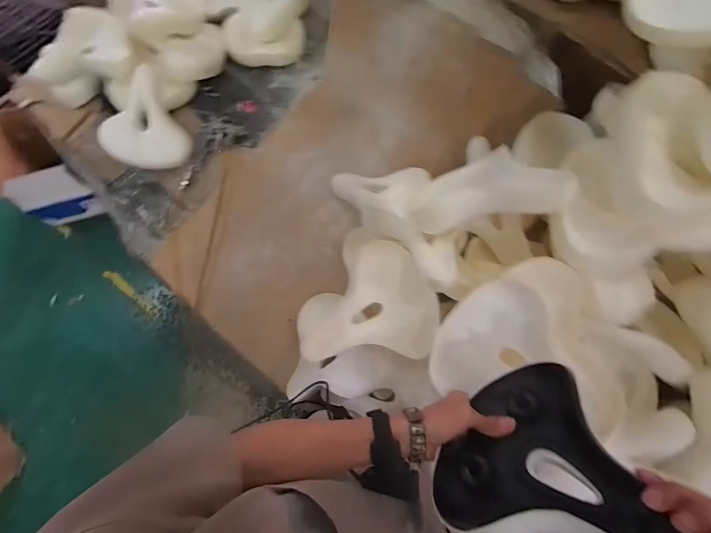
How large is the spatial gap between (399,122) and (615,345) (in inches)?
28.74

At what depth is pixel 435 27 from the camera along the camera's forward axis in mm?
748

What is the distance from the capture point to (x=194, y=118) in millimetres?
978

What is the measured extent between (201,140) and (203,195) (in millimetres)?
178

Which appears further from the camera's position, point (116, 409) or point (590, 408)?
point (116, 409)

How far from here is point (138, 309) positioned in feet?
5.420

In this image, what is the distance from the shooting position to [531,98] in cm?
73.2

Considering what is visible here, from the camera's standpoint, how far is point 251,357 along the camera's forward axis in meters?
0.826

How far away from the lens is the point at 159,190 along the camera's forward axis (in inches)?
37.01

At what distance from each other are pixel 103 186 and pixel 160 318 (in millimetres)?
878

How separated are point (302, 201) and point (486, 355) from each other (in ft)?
1.865

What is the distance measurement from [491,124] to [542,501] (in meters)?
0.755

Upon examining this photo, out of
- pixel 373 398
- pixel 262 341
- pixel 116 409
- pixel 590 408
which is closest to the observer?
pixel 590 408

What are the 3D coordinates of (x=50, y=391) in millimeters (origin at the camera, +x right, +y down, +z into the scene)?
(-1421, 584, 1578)

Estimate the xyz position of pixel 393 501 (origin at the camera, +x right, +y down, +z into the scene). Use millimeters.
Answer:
(50, 309, 445)

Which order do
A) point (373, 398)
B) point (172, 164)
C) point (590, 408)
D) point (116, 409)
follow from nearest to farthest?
point (590, 408) → point (373, 398) → point (172, 164) → point (116, 409)

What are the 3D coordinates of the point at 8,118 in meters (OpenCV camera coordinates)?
(-1.712, -0.729, 1.666)

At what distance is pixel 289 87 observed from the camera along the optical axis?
1007mm

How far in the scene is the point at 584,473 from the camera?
34.0 centimetres

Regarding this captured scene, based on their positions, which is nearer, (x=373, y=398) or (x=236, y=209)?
(x=373, y=398)

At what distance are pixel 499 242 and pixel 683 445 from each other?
0.473 meters

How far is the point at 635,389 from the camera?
2.386 ft

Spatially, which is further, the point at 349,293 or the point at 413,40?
the point at 413,40
